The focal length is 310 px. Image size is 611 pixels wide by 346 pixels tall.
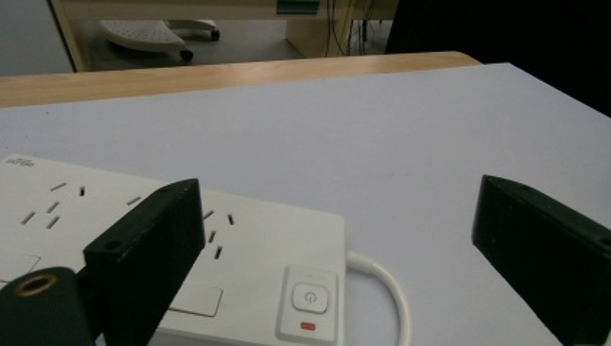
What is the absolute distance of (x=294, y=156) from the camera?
0.906 ft

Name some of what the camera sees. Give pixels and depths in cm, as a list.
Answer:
- power strip (238, 245): 17.3 cm

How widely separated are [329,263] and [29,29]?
1.396m

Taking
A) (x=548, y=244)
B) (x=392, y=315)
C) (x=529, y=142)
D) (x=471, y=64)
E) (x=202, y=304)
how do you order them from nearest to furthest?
(x=548, y=244)
(x=202, y=304)
(x=392, y=315)
(x=529, y=142)
(x=471, y=64)

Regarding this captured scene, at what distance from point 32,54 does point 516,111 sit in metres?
1.457

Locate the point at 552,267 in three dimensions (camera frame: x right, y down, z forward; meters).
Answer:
(0.056, 0.021, 0.070)

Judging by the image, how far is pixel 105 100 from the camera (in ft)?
0.954

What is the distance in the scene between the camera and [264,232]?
0.597ft

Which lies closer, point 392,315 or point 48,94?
point 392,315

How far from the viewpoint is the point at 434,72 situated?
0.472 meters

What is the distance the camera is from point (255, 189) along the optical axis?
0.788 ft

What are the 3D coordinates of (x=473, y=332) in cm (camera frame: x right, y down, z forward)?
(10.0, 9.5, 18.5)

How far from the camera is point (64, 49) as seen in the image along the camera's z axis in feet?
3.752

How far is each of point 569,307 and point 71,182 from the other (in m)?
0.230

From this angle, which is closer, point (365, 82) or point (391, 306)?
point (391, 306)

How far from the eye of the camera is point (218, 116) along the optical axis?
302 mm

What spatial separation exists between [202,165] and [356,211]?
127 mm

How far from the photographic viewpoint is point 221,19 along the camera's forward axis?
134.2 cm
